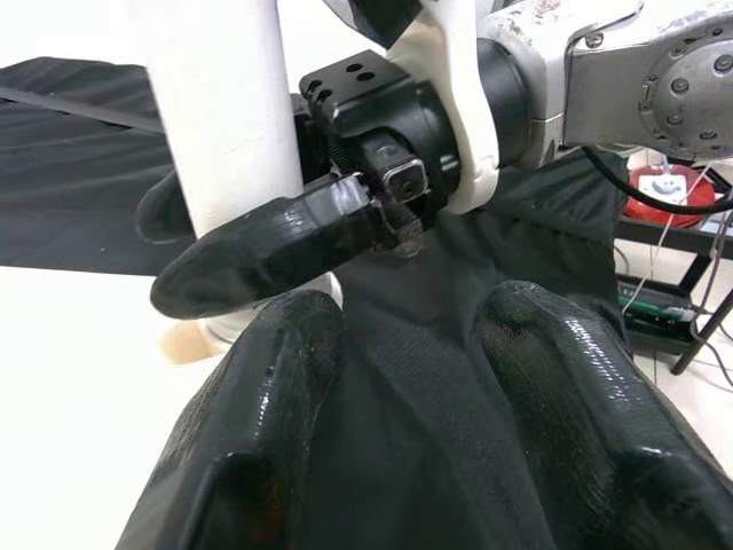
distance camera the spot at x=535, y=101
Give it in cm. about 15.6 cm
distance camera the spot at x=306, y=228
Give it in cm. about 11.9 cm
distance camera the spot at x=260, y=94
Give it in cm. about 11.4 cm
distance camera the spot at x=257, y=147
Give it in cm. about 11.9 cm
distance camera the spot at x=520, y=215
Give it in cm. about 27.8 cm
